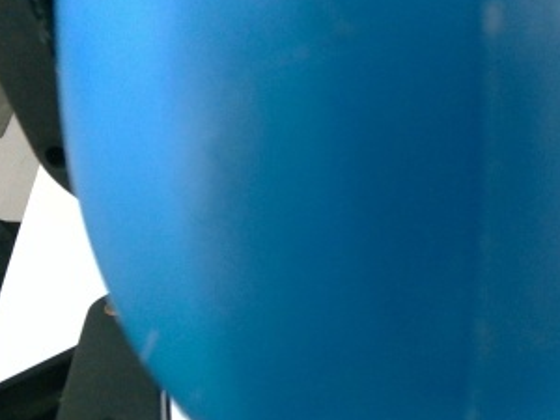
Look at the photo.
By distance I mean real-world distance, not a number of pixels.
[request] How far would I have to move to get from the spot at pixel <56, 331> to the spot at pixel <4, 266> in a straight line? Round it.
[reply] 19 cm.
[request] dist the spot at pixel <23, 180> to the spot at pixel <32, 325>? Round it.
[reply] 110 cm.
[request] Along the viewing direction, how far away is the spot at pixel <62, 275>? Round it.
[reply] 25 cm.
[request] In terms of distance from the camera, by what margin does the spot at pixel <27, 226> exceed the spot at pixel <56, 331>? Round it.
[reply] 4 cm.
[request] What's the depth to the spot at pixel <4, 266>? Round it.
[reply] 38 cm.
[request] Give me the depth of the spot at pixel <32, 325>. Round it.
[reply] 24 cm.
